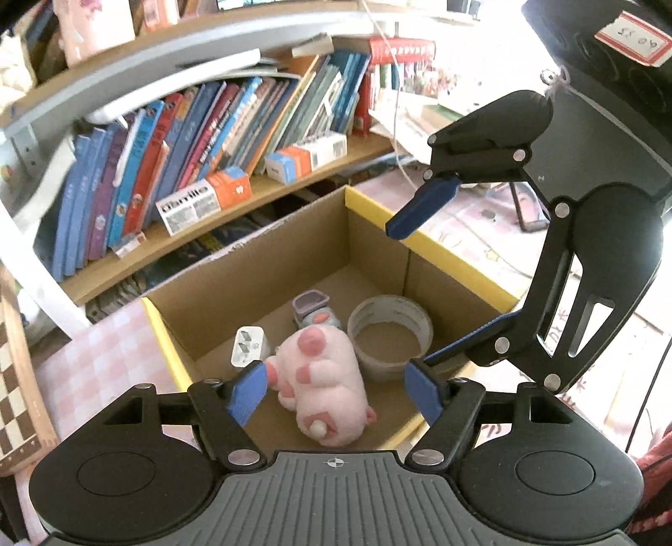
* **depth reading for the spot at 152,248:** 15.8in
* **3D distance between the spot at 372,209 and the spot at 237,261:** 5.6in
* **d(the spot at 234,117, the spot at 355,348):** 15.1in
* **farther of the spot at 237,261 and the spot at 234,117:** the spot at 234,117
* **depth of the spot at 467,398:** 3.3in
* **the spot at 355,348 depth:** 11.2in
